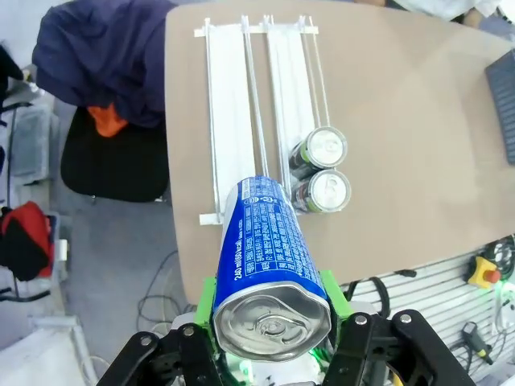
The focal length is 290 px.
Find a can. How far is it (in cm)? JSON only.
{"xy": [323, 193], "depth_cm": 36.2}
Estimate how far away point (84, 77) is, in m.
0.795
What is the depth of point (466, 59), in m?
0.568
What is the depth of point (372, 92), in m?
0.535
